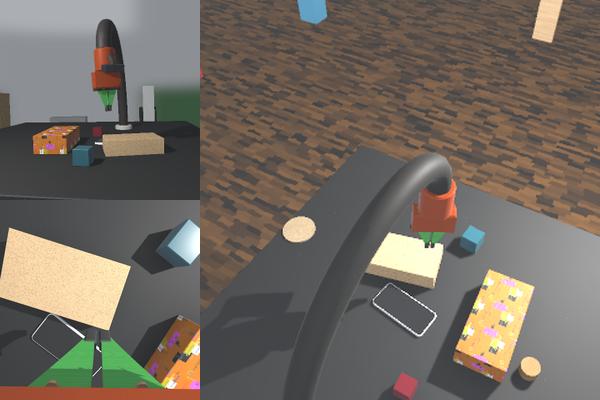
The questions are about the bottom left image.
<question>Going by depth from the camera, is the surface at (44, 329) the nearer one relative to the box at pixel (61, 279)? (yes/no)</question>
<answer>No</answer>
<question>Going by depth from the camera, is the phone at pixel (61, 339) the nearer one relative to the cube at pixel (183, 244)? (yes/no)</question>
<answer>No</answer>
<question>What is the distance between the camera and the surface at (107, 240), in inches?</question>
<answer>Estimated at 9.4 inches.</answer>
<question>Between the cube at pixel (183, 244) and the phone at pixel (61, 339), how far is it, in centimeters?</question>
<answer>Approximately 25.4 centimeters.</answer>
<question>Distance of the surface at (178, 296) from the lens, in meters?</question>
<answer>Around 0.251 meters.</answer>
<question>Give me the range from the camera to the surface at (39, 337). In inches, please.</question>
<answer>Roughly 10.5 inches from the viewpoint.</answer>
